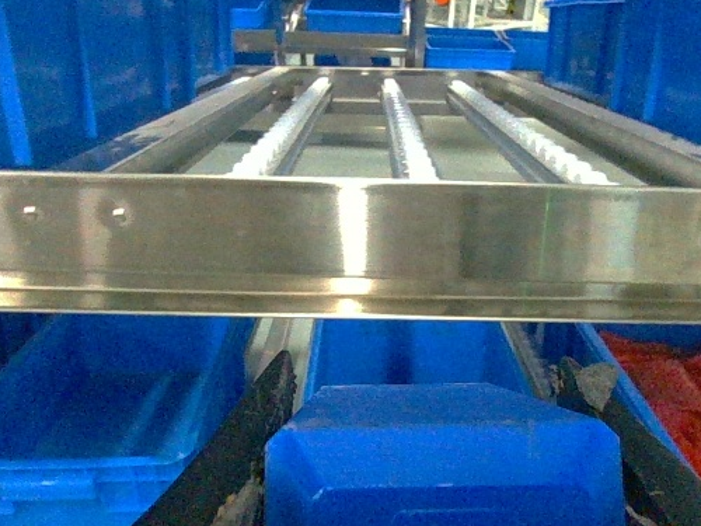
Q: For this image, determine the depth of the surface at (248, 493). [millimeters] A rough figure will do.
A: 68
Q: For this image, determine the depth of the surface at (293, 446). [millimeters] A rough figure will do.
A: 67
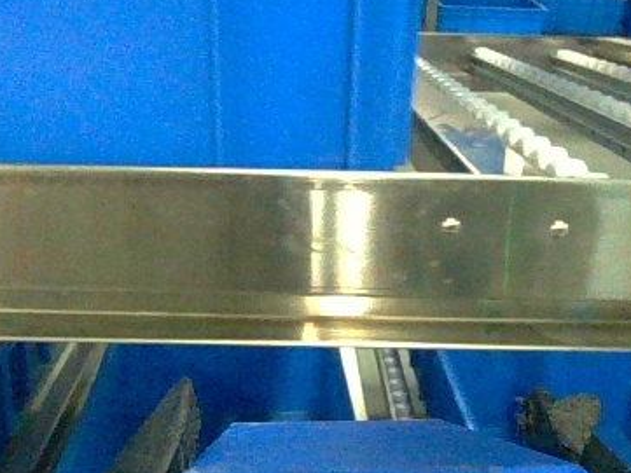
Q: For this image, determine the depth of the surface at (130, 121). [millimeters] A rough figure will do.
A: 349
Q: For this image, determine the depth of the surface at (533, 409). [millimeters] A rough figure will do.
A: 91
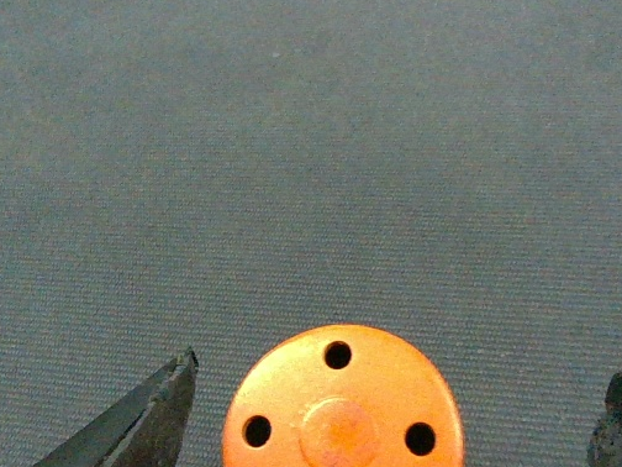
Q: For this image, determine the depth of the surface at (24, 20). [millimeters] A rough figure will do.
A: 362
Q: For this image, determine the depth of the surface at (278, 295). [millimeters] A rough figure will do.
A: 201
